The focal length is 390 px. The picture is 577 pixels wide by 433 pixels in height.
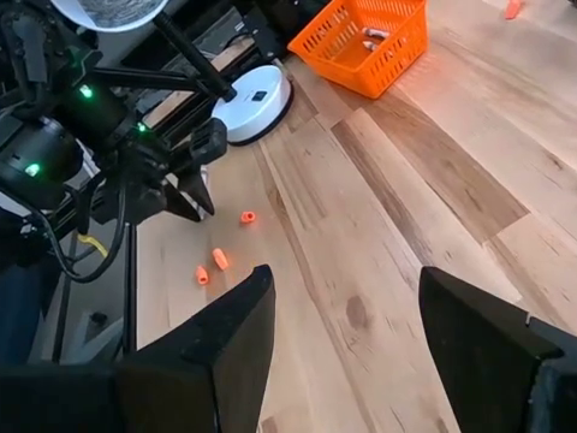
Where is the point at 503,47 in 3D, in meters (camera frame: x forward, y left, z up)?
(0.370, -0.214, 0.168)

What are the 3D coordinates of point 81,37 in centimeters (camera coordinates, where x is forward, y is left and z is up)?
(38.8, 20.0, 17.3)

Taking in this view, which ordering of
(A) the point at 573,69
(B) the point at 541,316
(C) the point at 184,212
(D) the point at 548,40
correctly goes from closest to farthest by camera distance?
(B) the point at 541,316 → (A) the point at 573,69 → (D) the point at 548,40 → (C) the point at 184,212

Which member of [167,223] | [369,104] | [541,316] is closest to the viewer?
[541,316]

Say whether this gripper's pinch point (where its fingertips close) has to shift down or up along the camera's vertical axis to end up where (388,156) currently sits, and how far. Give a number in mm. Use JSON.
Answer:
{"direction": "up", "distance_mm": 78}

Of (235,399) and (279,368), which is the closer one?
(235,399)

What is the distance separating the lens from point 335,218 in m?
0.382

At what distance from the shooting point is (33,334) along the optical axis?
4.628 ft

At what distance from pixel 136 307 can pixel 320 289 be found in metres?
0.261

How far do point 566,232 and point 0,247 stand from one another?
32.44 inches

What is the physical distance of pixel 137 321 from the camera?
0.474 metres

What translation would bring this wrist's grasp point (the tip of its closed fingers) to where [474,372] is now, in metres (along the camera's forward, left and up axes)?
(-0.034, -0.018, -0.012)

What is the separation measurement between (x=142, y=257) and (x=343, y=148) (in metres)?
0.311

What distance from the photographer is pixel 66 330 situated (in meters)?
2.128

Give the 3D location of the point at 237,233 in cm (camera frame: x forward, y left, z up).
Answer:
(45.5, 5.8, -2.0)

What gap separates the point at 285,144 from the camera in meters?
0.492

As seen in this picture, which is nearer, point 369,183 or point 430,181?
point 430,181

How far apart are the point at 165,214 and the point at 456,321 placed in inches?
20.89

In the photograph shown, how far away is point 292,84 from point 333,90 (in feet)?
0.279

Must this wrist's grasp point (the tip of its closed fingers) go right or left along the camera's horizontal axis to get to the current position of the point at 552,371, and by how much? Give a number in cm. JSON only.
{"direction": "right", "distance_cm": 2.0}

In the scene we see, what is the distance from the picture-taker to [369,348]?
294 mm

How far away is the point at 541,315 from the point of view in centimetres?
23.8

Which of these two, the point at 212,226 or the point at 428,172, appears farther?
the point at 212,226

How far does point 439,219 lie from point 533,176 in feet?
0.255

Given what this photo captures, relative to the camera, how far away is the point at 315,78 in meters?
0.532

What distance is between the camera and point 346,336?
1.019 feet

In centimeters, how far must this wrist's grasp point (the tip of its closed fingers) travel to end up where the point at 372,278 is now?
22.5
